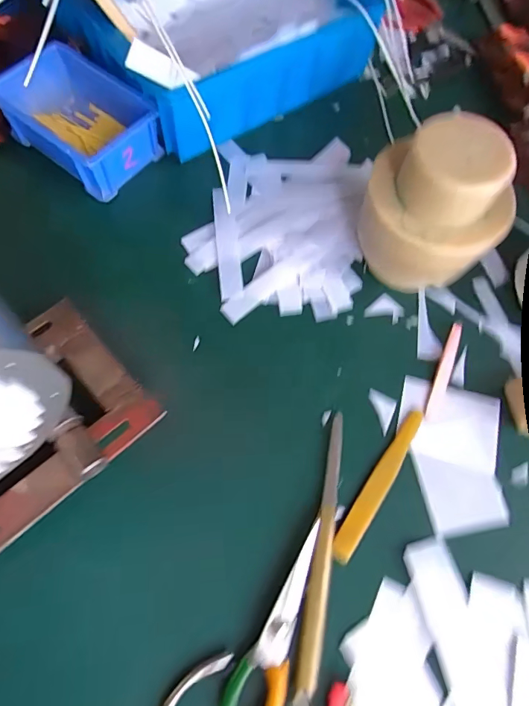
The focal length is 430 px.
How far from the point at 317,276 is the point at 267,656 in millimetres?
298

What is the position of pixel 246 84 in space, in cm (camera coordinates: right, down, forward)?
(-1.7, -25.5, 40.4)

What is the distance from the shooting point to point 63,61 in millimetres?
433

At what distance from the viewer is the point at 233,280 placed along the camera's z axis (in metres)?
0.39

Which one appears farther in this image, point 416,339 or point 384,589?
point 416,339

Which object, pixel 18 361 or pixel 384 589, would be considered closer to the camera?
pixel 18 361

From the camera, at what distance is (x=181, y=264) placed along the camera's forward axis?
408mm

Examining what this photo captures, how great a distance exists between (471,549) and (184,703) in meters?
0.23

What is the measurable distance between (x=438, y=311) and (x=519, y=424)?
4.58 inches

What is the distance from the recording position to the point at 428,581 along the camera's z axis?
312 mm

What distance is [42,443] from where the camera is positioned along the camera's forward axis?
0.972ft

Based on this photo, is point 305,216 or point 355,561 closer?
point 355,561

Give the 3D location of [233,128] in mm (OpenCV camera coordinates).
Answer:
(-33, -236, 449)

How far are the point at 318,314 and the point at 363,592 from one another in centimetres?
22.2

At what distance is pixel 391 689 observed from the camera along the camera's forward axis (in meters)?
0.29

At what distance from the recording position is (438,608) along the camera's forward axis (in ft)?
1.00

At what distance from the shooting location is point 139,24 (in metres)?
0.47

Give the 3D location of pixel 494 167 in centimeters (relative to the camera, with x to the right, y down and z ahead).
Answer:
(15.7, -12.7, 29.3)

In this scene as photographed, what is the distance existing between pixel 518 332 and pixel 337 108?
0.32 metres

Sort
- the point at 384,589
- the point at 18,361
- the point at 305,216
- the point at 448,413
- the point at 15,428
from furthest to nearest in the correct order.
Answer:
the point at 305,216
the point at 448,413
the point at 384,589
the point at 15,428
the point at 18,361

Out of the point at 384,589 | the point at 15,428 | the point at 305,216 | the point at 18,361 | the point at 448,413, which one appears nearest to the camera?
the point at 18,361

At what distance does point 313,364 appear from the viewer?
0.37m

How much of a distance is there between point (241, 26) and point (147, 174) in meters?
0.21
